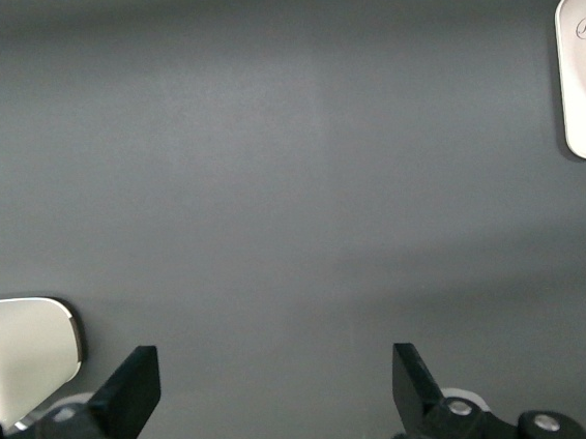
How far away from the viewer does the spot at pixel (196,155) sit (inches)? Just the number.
22.2
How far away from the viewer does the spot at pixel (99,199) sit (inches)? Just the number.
22.8
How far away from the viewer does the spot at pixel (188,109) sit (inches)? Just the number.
21.9
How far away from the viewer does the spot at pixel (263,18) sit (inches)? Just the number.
21.0
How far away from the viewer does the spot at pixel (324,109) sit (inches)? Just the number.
21.4
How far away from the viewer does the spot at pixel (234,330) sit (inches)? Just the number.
23.3
